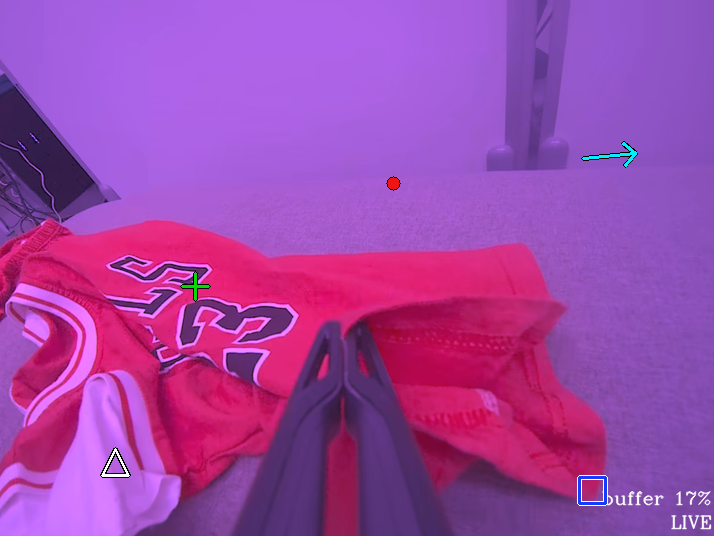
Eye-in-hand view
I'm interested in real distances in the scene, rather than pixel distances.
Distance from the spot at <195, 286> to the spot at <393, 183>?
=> I get 20.7 cm.
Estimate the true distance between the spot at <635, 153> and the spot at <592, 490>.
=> Estimated: 54.9 cm.
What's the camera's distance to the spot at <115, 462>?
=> Somewhere near 13.5 cm.
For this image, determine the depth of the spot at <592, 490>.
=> Looks like 13.3 cm.
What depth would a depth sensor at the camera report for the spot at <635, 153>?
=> It's roughly 52.7 cm from the lens.
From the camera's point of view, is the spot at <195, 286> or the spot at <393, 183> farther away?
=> Farther: the spot at <393, 183>
